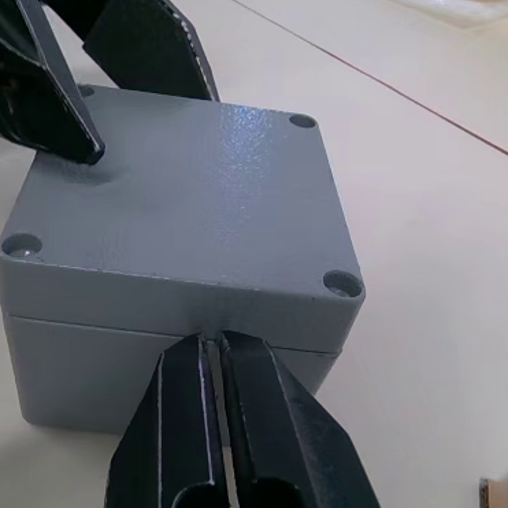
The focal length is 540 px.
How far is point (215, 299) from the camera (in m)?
0.096
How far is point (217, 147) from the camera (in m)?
0.128
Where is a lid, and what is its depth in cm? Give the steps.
Pixel: (188, 191)
Endpoints: (18, 196), (349, 238)
Apparent span = √((349 - 18)² + (238 - 196)²) = 334 px
Actual span ≈ 6.7 cm
Distance = focal length × actual span / apparent span = 540 × 6.7 / 334 = 10.8 cm
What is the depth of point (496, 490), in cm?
13.6
